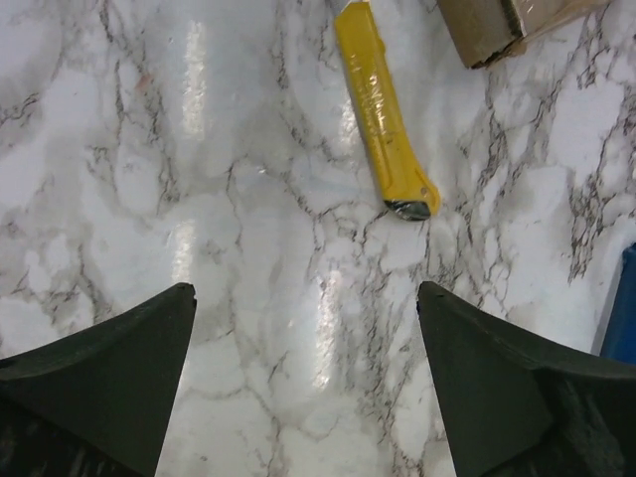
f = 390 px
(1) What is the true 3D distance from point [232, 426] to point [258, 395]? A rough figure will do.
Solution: 30 millimetres
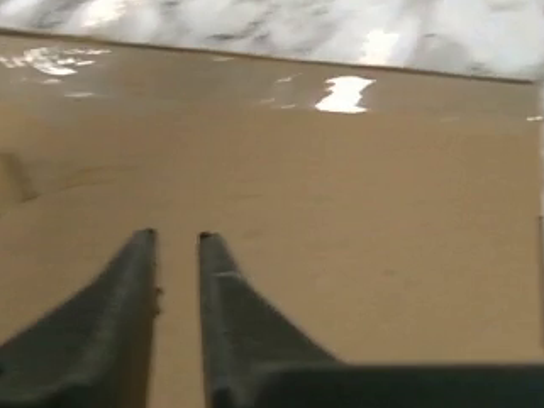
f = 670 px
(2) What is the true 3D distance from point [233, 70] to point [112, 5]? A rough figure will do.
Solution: 84 millimetres
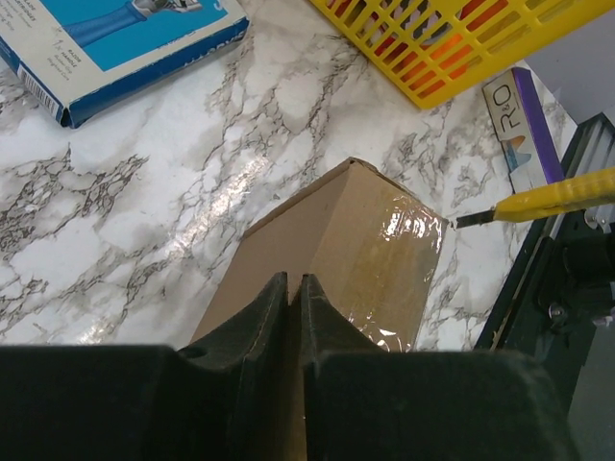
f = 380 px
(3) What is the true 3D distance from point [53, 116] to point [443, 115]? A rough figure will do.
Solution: 427 millimetres
